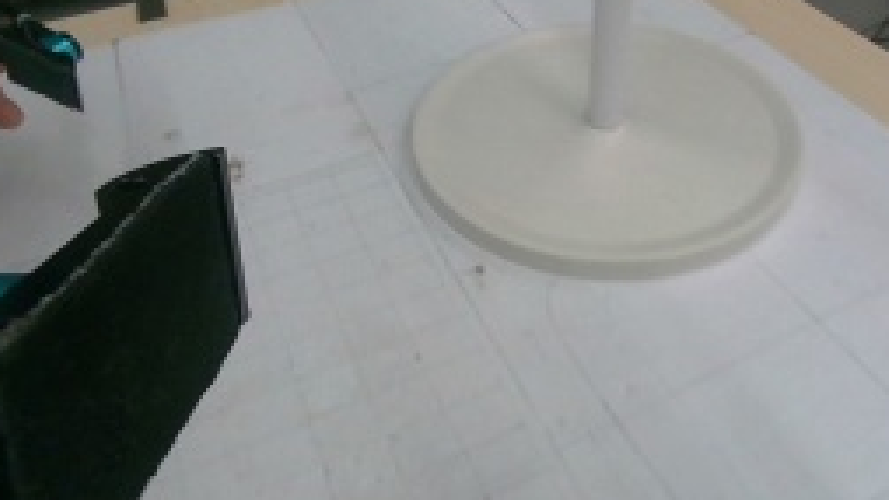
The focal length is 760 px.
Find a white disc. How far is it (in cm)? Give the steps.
Position in the image: (638, 201)
Opposite edges: (414, 152), (799, 152)
Size in pixels = 799 - 414 = 385 px
Actual size ~ 19.8 cm
Depth = focal length * actual size / size in pixels = 760 * 19.8 / 385 = 39.1 cm
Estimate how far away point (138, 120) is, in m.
0.444
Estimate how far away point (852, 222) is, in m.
0.365
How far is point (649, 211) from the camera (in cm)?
35.8
